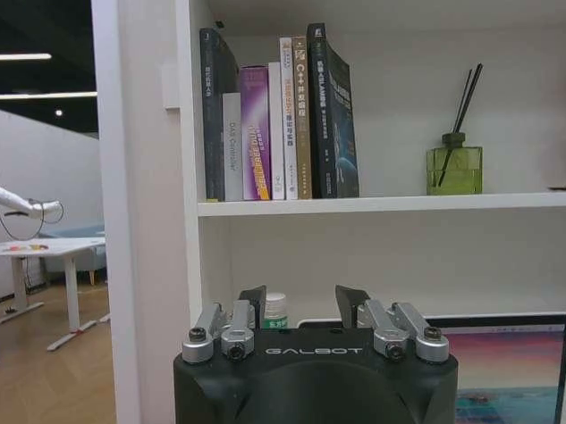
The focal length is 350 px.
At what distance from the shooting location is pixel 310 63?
51.9cm

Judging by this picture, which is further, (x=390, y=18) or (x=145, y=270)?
(x=145, y=270)

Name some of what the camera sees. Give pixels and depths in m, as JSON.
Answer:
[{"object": "bottle", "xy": [275, 310], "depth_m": 0.510}]

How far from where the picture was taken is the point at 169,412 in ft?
2.45

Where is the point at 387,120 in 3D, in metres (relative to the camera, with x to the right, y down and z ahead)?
(0.208, -0.183, 0.699)

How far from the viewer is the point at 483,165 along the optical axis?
0.70 meters

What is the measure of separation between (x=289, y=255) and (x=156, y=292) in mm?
293

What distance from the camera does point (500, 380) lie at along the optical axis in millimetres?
388

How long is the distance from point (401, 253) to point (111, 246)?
56.2cm

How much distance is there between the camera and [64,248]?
2.96 metres

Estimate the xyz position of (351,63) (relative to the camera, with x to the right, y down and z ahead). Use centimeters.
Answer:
(13.5, -29.1, 69.2)

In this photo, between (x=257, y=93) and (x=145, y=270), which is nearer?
(x=257, y=93)

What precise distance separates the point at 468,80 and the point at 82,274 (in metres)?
5.02

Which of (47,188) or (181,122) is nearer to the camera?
(181,122)

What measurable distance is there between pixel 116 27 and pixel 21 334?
3310 mm

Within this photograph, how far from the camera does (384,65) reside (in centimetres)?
69.2

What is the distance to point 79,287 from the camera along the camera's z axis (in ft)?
14.72

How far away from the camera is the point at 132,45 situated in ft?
2.36
